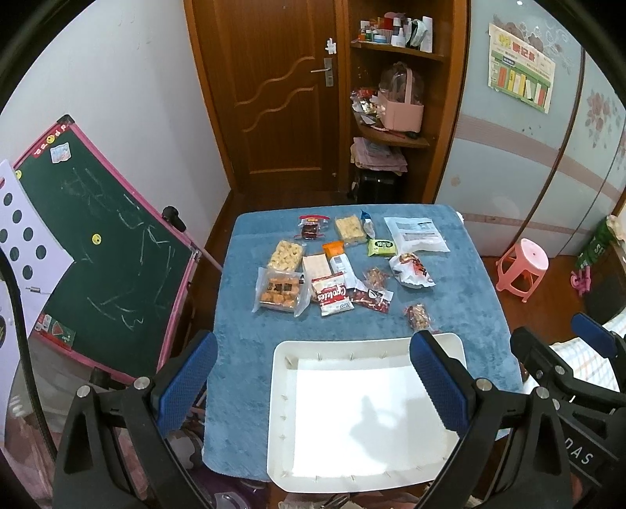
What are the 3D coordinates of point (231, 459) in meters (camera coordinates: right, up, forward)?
(-0.144, -0.350, 0.315)

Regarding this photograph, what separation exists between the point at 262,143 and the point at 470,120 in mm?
1302

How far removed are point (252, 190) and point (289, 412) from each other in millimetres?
1740

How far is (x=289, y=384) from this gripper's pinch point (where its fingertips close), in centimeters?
33.0

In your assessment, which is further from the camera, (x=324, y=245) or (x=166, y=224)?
(x=166, y=224)

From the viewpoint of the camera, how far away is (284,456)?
1.033 feet

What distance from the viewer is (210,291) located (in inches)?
53.22

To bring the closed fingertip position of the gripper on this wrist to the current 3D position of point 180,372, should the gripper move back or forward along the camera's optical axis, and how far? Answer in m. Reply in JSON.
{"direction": "back", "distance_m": 0.056}

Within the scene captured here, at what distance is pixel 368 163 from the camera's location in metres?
1.182

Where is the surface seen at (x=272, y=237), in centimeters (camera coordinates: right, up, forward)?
(-9.9, 7.6, 62.1)

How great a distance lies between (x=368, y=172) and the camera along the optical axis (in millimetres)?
1247

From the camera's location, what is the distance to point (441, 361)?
3.17 inches

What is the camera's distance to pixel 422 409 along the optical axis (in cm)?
35.0

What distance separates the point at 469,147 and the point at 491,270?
0.920 meters

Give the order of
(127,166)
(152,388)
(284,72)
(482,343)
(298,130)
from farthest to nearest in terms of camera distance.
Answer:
(298,130)
(284,72)
(127,166)
(482,343)
(152,388)

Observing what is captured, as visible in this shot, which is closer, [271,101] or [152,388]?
[152,388]

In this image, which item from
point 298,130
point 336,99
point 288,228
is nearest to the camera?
point 288,228

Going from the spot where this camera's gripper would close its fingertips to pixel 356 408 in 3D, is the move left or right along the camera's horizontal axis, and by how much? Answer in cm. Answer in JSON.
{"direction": "right", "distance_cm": 8.0}

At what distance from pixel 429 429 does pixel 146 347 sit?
2.349 ft

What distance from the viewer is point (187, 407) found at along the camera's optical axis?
7.4cm

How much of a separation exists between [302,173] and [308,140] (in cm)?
27.1

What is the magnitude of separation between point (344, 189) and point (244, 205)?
77.1 cm

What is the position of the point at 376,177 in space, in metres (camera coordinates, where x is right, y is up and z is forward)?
(0.364, 0.489, 1.230)

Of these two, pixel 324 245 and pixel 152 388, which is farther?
pixel 324 245

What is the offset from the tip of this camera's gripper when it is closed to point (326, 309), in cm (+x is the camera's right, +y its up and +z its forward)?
(3.2, -5.2, 34.5)

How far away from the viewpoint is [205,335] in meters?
0.101

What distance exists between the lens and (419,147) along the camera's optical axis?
88.4cm
